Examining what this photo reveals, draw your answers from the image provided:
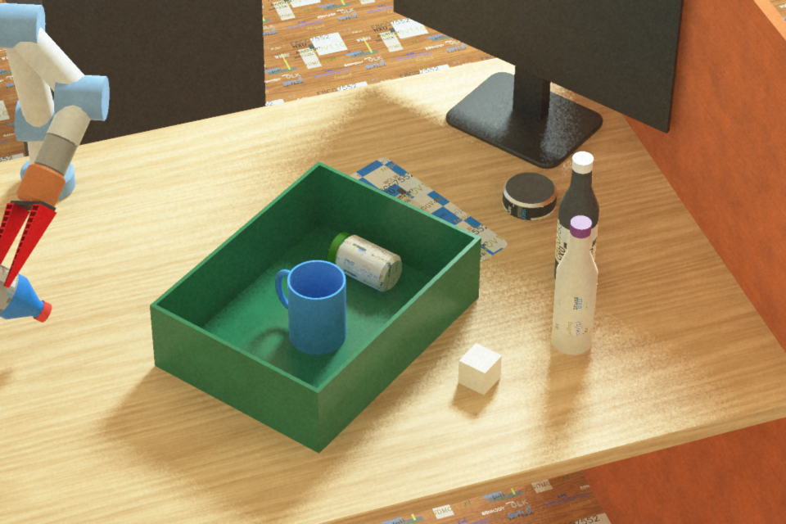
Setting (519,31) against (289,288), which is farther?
(519,31)

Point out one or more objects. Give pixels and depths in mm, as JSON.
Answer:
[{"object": "bottle", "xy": [575, 292], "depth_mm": 3378}, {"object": "jar", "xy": [365, 261], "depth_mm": 3526}]

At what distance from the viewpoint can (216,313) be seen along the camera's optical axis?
11.525 feet

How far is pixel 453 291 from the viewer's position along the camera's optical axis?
346.5 centimetres

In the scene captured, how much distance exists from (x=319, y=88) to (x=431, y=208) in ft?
5.670

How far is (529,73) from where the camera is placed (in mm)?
3808

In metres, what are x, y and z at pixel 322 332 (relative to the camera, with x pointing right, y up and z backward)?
(-0.103, -0.102, -3.422)

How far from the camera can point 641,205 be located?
371.4 cm

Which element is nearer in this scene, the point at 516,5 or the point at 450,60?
the point at 516,5

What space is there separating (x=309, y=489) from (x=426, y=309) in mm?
334

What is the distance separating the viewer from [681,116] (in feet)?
11.964

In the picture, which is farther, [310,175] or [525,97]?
[525,97]

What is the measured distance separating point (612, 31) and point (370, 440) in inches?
30.37

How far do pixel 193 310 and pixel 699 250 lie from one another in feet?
2.595

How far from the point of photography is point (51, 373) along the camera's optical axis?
11.229ft

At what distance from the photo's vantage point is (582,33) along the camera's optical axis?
3.672 m

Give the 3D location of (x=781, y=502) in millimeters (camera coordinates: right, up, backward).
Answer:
(594, -368, -3605)

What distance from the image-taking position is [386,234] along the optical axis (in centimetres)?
359.0
